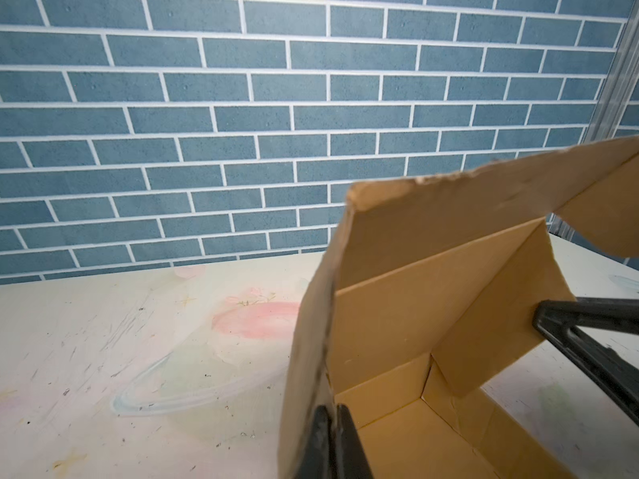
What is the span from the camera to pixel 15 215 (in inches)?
18.36

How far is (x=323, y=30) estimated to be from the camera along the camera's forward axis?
0.445 m

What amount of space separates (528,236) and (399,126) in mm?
420

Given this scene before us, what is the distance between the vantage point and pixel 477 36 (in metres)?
0.484

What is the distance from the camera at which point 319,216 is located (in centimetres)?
55.2

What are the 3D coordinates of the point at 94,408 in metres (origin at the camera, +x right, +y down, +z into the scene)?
(-0.228, 0.160, 0.269)

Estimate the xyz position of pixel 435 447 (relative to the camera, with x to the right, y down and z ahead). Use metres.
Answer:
(0.099, 0.165, 0.212)

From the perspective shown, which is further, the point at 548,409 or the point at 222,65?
the point at 222,65

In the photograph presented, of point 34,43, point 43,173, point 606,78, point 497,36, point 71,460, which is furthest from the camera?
point 606,78

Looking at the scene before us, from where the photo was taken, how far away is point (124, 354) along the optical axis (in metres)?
0.333

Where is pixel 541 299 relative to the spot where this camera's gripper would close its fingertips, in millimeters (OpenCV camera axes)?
(119, -28, 51)

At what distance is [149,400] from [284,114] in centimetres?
42.2

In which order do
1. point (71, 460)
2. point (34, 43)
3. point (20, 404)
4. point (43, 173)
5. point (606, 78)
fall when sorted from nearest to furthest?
1. point (71, 460)
2. point (20, 404)
3. point (34, 43)
4. point (43, 173)
5. point (606, 78)

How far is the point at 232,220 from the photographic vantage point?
0.528m

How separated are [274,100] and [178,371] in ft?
1.306

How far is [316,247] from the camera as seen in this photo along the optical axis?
57.7 cm

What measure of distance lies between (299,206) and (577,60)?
0.599 meters

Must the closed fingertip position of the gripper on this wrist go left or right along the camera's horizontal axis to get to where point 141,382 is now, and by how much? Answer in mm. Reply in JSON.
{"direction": "left", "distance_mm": 198}

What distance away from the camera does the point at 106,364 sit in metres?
0.320

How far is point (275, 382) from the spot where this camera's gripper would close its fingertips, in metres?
0.220

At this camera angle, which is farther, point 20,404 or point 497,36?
point 497,36

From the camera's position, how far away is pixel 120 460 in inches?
8.74

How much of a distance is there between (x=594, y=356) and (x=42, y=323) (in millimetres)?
597

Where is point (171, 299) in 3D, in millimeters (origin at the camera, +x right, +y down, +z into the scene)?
(-234, 91, 432)

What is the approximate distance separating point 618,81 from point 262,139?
0.709 metres

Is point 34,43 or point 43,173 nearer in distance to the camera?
point 34,43

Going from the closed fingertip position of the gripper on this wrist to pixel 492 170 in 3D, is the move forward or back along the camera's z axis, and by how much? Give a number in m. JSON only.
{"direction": "back", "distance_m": 0.017}
